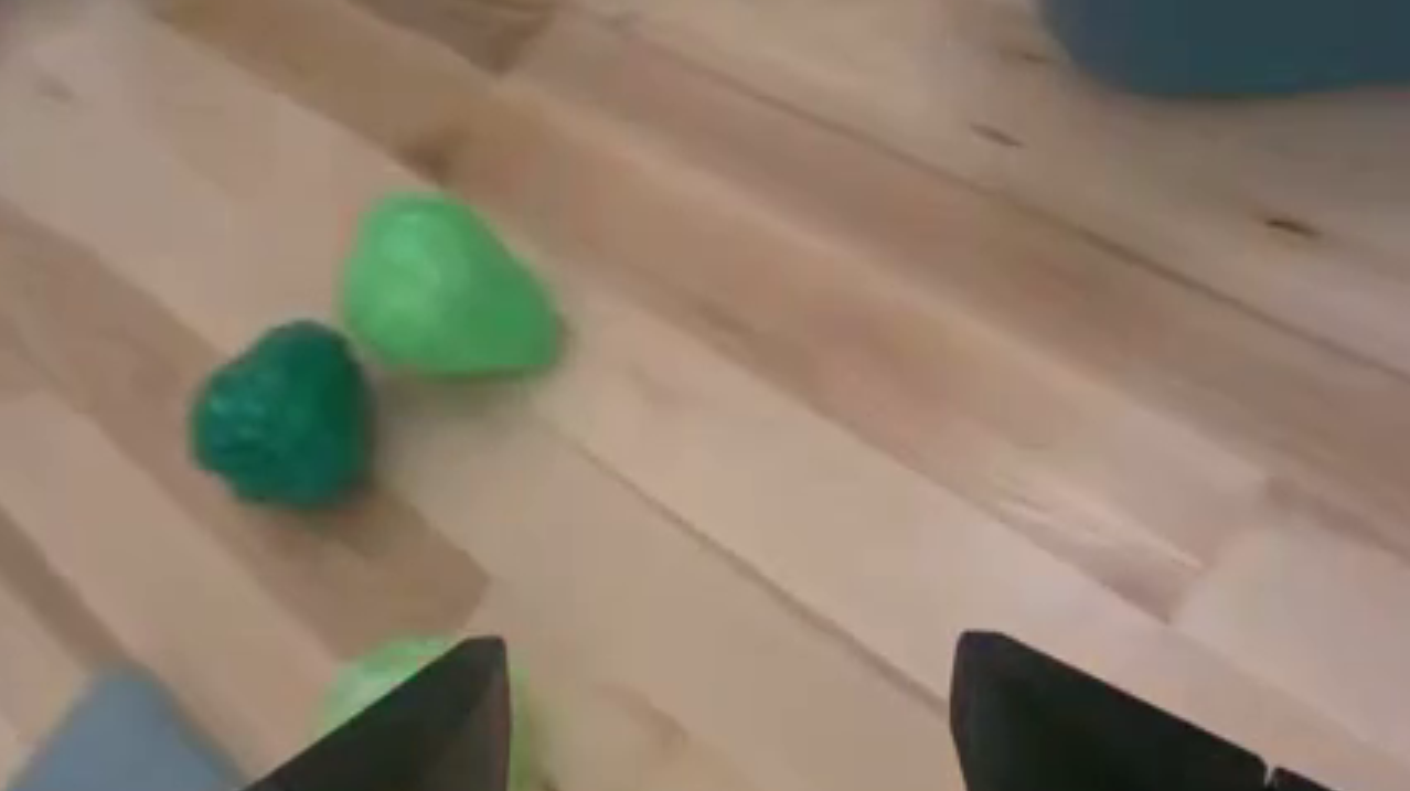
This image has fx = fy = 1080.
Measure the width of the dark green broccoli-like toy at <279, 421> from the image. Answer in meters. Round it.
0.05 meters wide.
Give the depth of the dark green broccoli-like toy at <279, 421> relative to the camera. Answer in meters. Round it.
0.30 meters.
